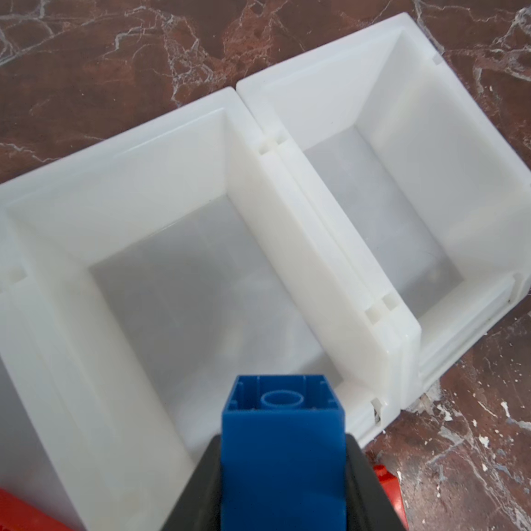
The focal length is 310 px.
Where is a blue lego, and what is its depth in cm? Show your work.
Position in the image: (282, 458)
Opposite edges: (221, 464), (345, 464)
Size in the image = 345 − 221 = 124 px
Actual size ≈ 3.1 cm
Depth = focal length × actual size ÷ size in the image = 310 × 3.1 ÷ 124 = 7.8 cm
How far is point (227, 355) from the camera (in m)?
0.195
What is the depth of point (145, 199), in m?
0.173
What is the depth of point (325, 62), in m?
0.168
